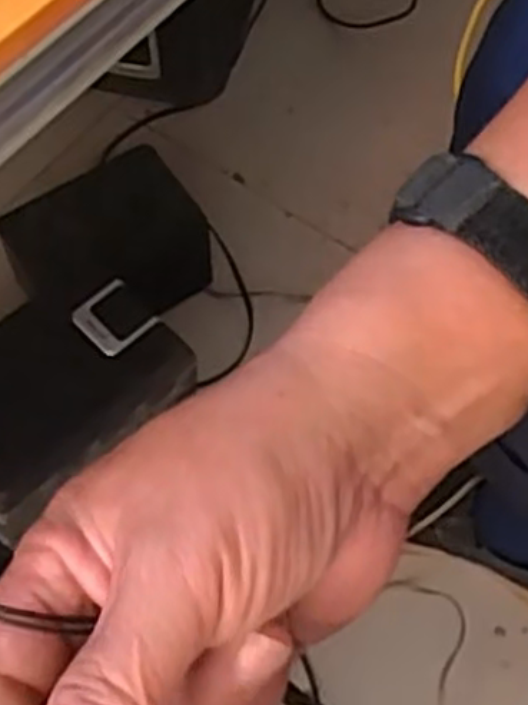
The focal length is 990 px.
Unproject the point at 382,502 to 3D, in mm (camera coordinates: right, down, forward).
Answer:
(31, 39, 267)

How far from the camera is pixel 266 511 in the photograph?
0.238m

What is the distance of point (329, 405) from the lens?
0.254 m

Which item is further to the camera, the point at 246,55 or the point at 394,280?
the point at 246,55

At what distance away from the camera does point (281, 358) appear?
0.262 metres

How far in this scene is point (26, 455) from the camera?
21.81 inches

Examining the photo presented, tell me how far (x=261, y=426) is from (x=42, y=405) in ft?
1.115

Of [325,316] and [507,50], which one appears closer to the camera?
[325,316]

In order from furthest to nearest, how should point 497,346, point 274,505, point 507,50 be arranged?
point 507,50 → point 497,346 → point 274,505

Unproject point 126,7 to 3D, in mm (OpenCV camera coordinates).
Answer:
(-44, -109, 305)

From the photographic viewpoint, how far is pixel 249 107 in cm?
95.1

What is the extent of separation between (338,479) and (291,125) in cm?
75.7

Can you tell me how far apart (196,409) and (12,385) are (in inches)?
13.20

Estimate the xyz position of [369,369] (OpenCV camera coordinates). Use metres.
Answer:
(0.027, 0.004, 0.260)

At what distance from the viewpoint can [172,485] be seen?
0.790 feet

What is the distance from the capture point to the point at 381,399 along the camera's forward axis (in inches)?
10.21

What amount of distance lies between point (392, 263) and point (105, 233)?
52.6cm

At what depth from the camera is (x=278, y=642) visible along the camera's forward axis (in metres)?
0.251

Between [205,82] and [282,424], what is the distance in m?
0.741

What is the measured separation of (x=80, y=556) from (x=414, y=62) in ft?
2.783

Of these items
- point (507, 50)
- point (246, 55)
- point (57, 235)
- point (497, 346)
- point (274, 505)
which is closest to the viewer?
point (274, 505)

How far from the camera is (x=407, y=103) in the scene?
998 millimetres
